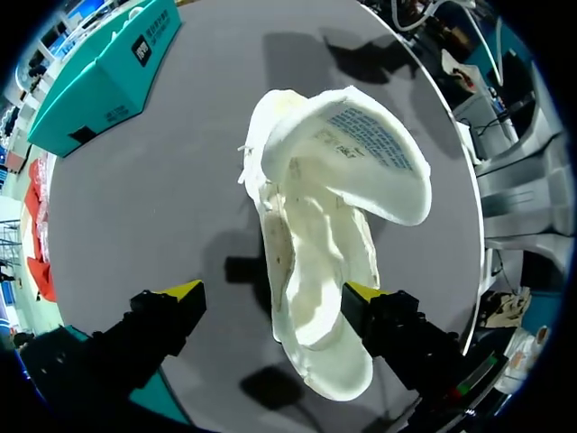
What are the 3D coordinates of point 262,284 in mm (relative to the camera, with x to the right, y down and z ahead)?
(-20, 77, 201)

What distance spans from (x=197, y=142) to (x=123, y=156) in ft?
0.453

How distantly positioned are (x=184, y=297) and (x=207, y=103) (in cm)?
25.6

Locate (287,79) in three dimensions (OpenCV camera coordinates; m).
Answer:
(0.010, -0.203, 0.235)

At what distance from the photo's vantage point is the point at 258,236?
207mm

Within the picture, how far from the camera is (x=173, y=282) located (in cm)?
19.6

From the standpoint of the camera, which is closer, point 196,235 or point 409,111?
point 196,235

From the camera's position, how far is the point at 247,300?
19.7 centimetres

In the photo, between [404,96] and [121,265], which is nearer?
[121,265]

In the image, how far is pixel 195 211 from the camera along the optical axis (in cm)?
20.7

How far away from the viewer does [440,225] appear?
217 mm

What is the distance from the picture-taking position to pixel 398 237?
0.212 m

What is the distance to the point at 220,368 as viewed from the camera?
18.3cm

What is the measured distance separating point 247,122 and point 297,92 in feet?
0.290

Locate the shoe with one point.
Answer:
[315, 271]

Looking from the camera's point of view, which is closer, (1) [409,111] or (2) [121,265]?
(2) [121,265]

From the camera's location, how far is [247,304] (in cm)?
19.7

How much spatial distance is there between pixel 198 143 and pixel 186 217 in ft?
0.314
